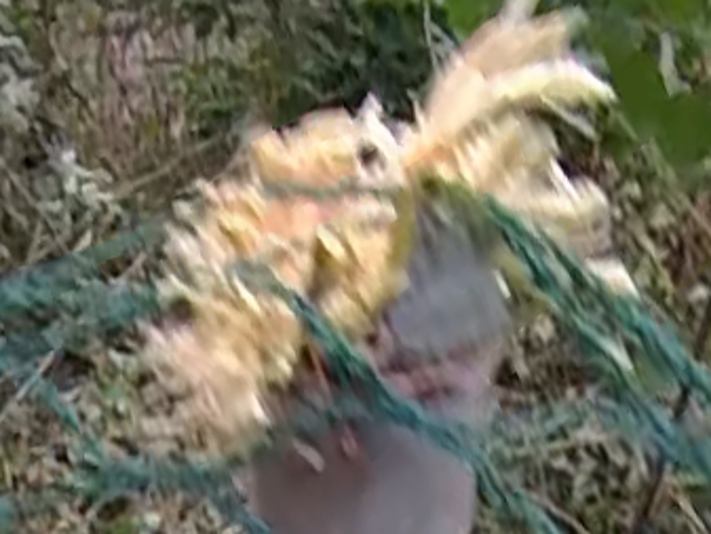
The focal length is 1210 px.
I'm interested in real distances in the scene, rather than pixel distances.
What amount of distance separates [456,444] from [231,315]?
0.033 m

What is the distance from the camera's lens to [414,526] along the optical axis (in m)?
0.162

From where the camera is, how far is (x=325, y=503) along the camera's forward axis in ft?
0.527

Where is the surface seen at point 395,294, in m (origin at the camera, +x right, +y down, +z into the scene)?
(0.005, 0.003, 0.150)

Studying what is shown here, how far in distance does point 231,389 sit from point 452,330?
0.029m

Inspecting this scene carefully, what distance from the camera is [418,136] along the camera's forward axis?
0.567ft

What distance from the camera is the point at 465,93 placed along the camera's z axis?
17.2 centimetres

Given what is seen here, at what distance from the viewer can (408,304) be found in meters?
0.151

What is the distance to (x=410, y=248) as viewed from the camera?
0.485ft

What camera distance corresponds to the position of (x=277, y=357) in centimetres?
15.2

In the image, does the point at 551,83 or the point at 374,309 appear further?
the point at 551,83

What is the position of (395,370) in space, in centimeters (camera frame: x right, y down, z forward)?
(0.5, 1.3, 15.4)

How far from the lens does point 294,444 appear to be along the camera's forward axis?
0.517ft

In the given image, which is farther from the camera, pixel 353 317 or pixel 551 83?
pixel 551 83

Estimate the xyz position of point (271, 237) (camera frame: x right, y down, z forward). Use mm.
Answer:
(-11, -4, 160)

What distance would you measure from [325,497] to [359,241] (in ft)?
0.113

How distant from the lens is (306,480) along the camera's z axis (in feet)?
0.523
